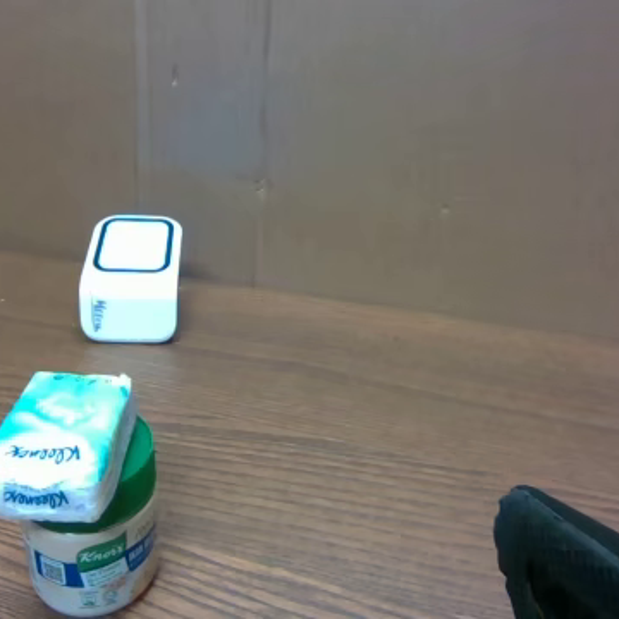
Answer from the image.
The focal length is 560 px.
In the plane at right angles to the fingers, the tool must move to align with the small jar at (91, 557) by 6.3 centimeters left and 13.5 centimeters down.
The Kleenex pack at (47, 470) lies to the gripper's left.
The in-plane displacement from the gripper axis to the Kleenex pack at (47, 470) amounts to 7.0 centimeters left and 7.3 centimeters down.
